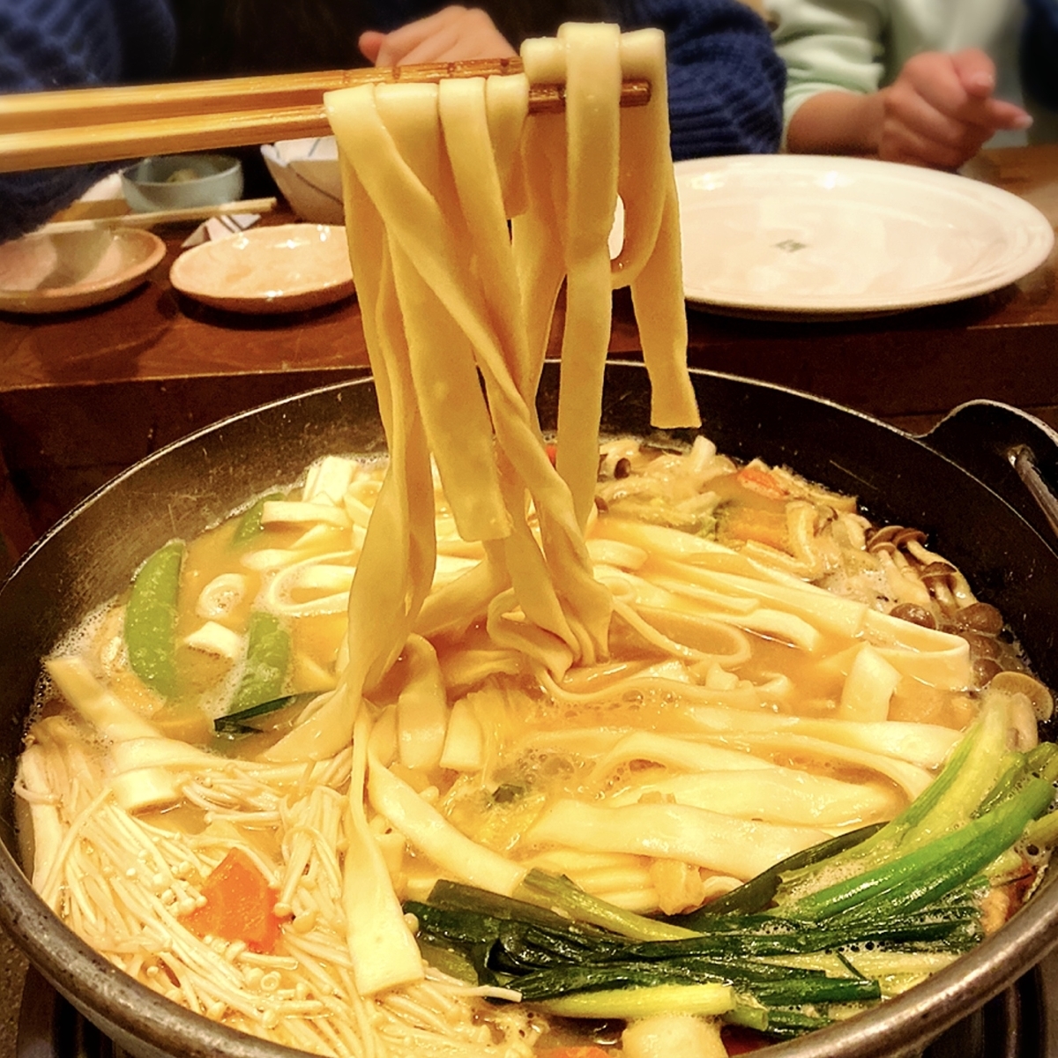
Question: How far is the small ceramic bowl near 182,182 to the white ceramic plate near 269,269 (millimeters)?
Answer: The 3D distance between the small ceramic bowl near 182,182 and the white ceramic plate near 269,269 comes to 172 mm.

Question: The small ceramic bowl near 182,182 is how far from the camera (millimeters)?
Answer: The small ceramic bowl near 182,182 is at a depth of 866 mm.

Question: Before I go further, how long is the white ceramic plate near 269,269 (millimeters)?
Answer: The real-world length of the white ceramic plate near 269,269 comes to approximately 92 mm.

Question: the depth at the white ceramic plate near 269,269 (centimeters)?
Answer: In camera coordinates, the white ceramic plate near 269,269 has a depth of 73.4 cm.

